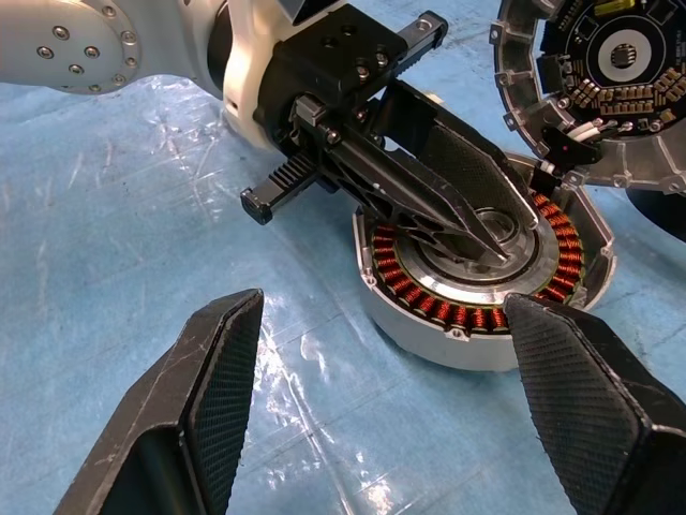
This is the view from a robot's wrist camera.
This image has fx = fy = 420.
Input: Between the spot at (222, 367) and the spot at (660, 264), which is at greater depth?
Output: the spot at (660, 264)
Input: does the spot at (619, 100) sit closer to the lens than the spot at (93, 383) does
Output: yes
Input: Say the depth of the spot at (295, 222).
Output: ~8.1 inches
Input: Pick the farther one: the spot at (378, 58) or the spot at (540, 403).
Output: the spot at (378, 58)
Input: From the spot at (222, 367), how far is the spot at (619, 100)?
Output: ~5.7 inches
Input: What's the spatial distance between the spot at (295, 222) and the spot at (378, 58)?
Output: ~3.4 inches
